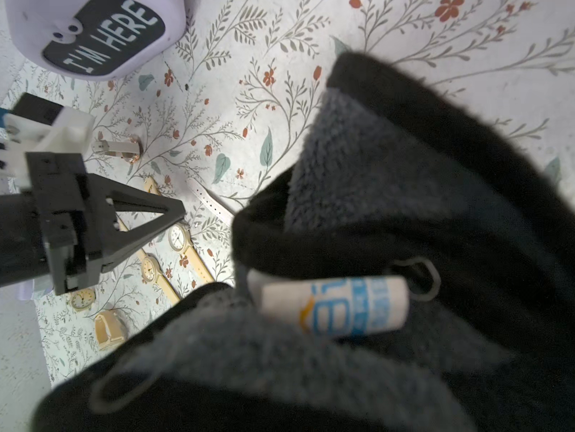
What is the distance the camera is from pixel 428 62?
0.506ft

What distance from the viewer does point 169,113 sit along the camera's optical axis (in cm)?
28.9

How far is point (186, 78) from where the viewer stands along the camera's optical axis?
27.0 cm

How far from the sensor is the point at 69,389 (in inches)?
2.50

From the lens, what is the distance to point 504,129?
138 mm

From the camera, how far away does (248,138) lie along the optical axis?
0.236 metres

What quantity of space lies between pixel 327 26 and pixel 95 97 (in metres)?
0.367

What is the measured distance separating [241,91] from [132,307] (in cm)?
33.8

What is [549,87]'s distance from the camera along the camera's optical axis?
0.415 feet

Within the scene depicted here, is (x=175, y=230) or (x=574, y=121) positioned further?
(x=175, y=230)

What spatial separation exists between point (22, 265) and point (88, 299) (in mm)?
336

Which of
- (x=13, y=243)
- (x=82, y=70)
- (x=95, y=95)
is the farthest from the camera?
(x=95, y=95)

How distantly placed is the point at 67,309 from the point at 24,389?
0.964 feet

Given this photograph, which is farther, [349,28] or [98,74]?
[98,74]

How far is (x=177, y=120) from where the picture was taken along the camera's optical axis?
0.284 metres

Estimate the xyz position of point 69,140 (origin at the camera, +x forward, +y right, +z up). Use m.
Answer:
(0.208, -0.180, 0.058)

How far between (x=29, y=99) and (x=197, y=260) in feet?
0.618

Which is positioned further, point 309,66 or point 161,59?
point 161,59

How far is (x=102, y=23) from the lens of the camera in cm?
22.5

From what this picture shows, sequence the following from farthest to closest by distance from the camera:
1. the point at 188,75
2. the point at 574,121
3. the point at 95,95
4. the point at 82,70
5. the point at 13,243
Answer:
the point at 95,95 → the point at 82,70 → the point at 188,75 → the point at 13,243 → the point at 574,121

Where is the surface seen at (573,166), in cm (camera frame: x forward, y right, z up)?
(12.5, 15.9, 2.6)

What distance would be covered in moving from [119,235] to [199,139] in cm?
12.3

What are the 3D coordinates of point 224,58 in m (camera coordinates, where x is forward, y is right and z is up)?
(0.240, -0.062, 0.146)
